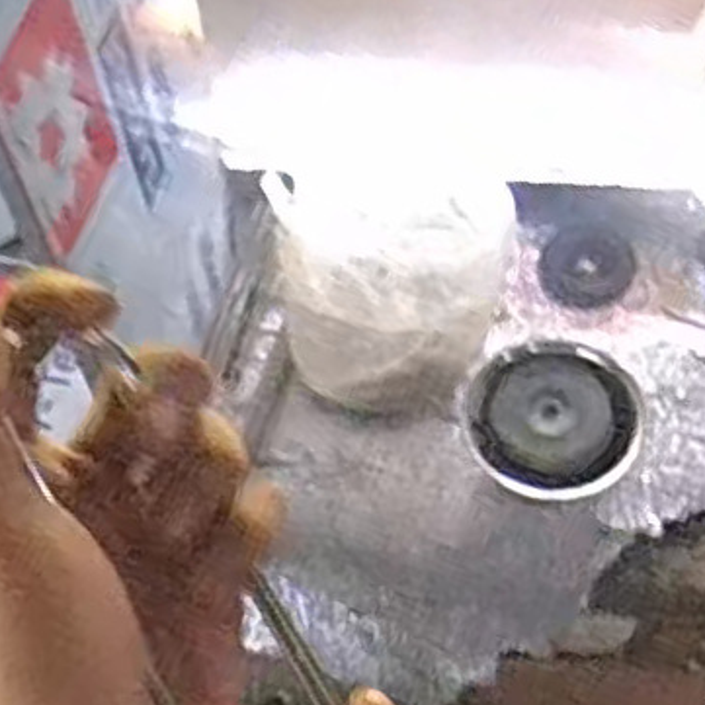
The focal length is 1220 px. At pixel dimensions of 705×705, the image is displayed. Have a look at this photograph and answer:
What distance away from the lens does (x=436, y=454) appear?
1.067 meters

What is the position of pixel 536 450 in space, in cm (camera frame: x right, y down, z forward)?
(15.7, 8.3, 103.1)

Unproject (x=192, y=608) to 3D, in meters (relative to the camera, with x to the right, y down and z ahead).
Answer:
(-0.041, 0.066, 0.316)

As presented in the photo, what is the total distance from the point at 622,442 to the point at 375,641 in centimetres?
26.7

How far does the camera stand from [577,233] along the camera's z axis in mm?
1172

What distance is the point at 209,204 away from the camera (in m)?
1.090

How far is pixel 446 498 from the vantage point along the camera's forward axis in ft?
3.454

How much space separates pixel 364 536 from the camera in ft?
3.393

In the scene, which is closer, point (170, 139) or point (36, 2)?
point (36, 2)

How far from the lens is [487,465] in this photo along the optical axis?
104.5cm

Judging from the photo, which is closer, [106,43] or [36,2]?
[36,2]

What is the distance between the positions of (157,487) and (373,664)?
0.747m

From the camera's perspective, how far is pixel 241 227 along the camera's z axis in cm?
115.8

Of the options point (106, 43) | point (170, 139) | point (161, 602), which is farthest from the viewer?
point (170, 139)

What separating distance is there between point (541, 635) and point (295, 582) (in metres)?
0.214

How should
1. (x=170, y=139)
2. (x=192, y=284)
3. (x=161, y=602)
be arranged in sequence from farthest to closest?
(x=192, y=284)
(x=170, y=139)
(x=161, y=602)

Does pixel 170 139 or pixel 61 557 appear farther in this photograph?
pixel 170 139

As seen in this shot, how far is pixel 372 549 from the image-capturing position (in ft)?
3.396

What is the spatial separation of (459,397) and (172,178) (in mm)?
309

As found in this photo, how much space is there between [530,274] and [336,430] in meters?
0.242

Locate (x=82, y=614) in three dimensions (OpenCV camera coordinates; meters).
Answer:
(-0.061, 0.060, 0.279)

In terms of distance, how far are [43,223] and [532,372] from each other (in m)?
0.447

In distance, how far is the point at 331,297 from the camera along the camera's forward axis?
0.982m
